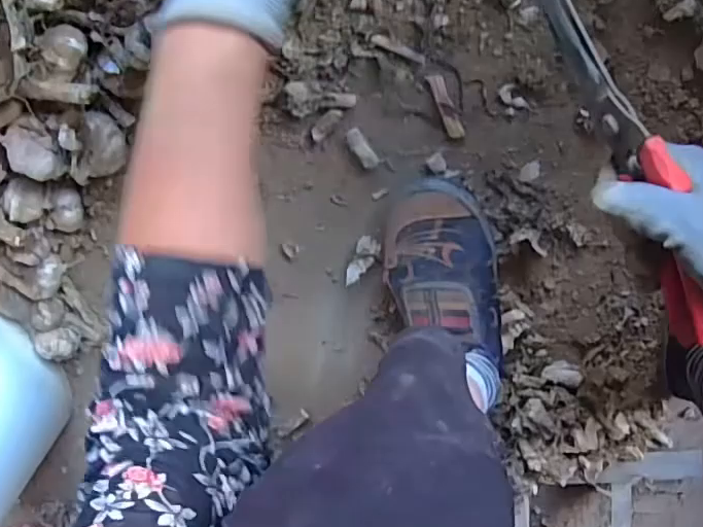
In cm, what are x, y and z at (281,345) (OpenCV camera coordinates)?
(-7.3, 8.4, 65.2)

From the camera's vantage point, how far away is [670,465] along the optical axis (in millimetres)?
564

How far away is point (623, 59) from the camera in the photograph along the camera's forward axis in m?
0.411

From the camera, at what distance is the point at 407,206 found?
1.581 feet

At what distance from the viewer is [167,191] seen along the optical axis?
27.1cm

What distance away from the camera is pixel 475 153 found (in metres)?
0.484

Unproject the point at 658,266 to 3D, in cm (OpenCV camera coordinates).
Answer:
(17.1, -0.3, 32.6)

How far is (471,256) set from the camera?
1.571 feet

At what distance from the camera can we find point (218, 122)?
266 millimetres

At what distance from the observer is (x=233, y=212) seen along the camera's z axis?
0.289 meters

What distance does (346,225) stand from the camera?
0.549 m
